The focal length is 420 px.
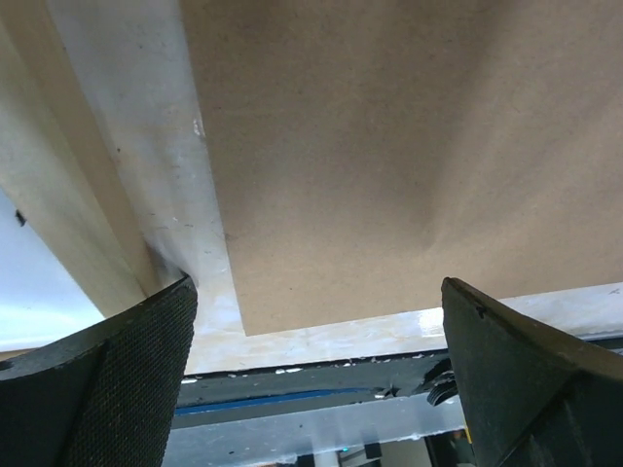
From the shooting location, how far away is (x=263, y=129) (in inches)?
3.70

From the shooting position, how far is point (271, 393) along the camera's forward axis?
1.005 feet

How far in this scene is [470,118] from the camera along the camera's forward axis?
0.331 feet

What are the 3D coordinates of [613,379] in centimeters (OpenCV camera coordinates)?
(4.5, 2.2, 6.1)

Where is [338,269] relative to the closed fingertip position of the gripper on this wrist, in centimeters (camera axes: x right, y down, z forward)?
(0.8, -0.6, 0.9)

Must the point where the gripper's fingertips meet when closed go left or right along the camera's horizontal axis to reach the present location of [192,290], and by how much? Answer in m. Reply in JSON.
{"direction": "left", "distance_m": 0.043}

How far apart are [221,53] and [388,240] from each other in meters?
0.09

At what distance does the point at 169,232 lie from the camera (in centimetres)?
12.1

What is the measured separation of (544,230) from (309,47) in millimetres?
125

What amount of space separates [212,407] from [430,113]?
0.28 meters

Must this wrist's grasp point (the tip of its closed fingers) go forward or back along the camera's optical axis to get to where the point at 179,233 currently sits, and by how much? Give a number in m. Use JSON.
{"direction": "back", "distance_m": 0.027}

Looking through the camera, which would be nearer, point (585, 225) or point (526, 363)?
point (526, 363)

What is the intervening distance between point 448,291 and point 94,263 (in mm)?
108

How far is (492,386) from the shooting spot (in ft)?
0.34

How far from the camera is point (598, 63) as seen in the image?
0.09m

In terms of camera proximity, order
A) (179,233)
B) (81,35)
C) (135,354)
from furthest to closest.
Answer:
(179,233) → (135,354) → (81,35)

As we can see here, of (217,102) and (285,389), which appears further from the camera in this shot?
(285,389)

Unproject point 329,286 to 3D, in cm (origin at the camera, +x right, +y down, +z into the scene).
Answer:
(0.7, 2.1, 16.9)

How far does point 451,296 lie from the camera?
0.14 metres

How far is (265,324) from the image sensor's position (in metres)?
0.20

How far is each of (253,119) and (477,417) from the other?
97 millimetres

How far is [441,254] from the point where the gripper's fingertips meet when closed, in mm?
50

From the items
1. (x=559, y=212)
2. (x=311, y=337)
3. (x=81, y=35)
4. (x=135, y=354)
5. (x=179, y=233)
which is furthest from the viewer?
(x=311, y=337)

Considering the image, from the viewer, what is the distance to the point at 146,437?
105 mm

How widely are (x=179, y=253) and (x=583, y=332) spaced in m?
0.32

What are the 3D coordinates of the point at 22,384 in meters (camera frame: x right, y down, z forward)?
(-0.042, 0.022, 0.061)

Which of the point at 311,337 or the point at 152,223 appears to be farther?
the point at 311,337
